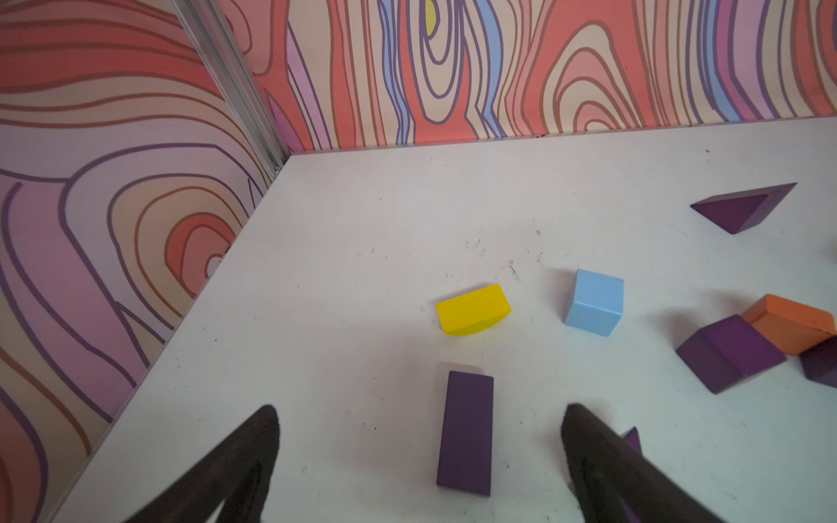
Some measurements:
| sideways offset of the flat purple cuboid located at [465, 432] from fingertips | 0.027m to the right |
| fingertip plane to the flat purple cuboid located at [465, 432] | 0.050m |
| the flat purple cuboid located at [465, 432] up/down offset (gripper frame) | 0.080m down |
